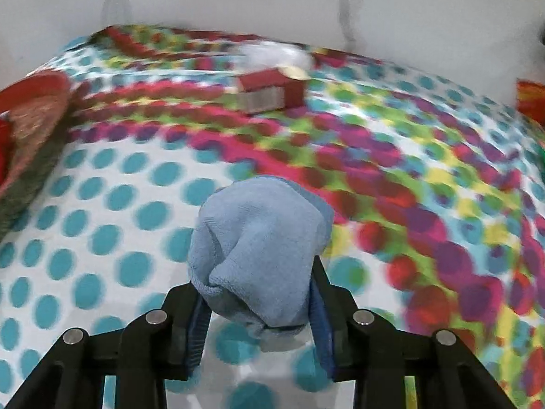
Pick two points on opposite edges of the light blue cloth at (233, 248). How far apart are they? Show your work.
Physical size ~ 4.3 cm
Edge pixels: (192, 237), (310, 269)
Apparent size = sqrt((310 - 192)**2 + (269 - 237)**2) = 122 px
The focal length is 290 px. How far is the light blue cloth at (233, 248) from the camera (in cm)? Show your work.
Distance = focal length * physical size / apparent size = 290 * 4.3 / 122 = 10.2 cm
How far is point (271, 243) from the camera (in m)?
0.095
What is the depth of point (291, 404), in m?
0.104
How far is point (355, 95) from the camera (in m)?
0.260
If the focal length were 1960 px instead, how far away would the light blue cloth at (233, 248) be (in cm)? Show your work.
Distance = focal length * physical size / apparent size = 1960 * 4.3 / 122 = 69.1 cm
